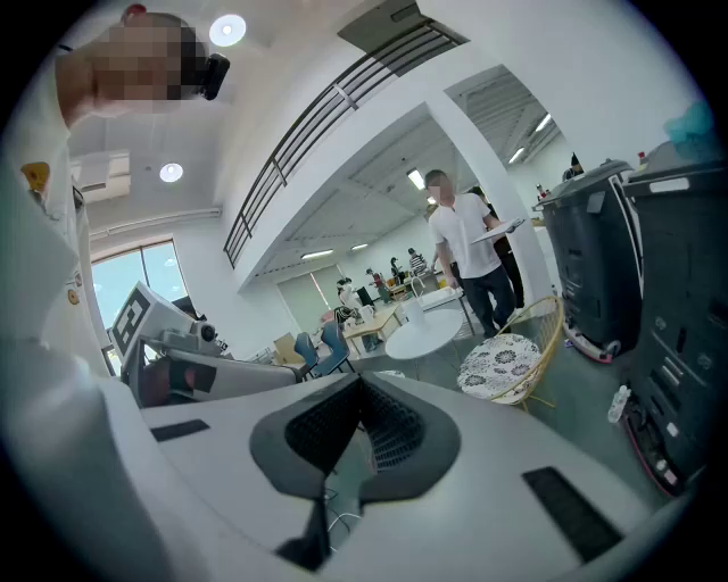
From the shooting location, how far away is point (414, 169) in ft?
7.996

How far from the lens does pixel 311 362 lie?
2.210 meters

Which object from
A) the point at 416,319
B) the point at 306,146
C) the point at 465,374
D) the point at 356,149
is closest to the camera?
the point at 465,374

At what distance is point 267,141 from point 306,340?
340.4cm

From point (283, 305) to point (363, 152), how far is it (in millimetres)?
4612

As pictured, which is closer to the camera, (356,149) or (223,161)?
(356,149)

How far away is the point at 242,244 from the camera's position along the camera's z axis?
11.497ft

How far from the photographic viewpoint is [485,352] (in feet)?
2.528

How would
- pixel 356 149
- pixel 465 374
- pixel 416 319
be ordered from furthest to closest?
pixel 356 149 → pixel 416 319 → pixel 465 374

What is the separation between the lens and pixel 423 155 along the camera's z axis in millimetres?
2491

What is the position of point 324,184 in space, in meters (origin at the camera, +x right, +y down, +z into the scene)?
(-0.483, -1.343, 1.964)

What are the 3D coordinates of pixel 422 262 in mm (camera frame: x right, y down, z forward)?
(1589, -740, 4379)

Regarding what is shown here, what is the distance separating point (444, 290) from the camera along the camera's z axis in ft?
6.571

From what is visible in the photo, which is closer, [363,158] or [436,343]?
[436,343]

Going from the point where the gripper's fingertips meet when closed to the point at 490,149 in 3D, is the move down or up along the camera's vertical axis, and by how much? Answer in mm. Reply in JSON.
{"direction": "up", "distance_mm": 1258}

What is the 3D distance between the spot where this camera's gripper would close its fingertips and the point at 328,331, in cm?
205.3

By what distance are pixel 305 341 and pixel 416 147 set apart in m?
3.431

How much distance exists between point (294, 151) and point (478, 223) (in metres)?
2.727

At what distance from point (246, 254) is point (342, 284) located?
228.6 cm

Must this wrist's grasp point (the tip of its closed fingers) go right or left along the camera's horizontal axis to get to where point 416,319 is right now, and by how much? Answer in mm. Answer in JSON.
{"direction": "right", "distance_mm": 325}

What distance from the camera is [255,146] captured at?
2294 mm

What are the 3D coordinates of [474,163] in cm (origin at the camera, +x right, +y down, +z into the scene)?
(100.5, -113.7, 116.6)

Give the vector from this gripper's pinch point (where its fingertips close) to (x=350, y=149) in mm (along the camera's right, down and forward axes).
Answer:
(-125, -1644, 1516)

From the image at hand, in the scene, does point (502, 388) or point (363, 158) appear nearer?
point (502, 388)

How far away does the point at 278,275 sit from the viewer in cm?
503.2

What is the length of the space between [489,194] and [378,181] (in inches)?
87.74

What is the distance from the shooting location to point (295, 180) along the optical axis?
2124mm
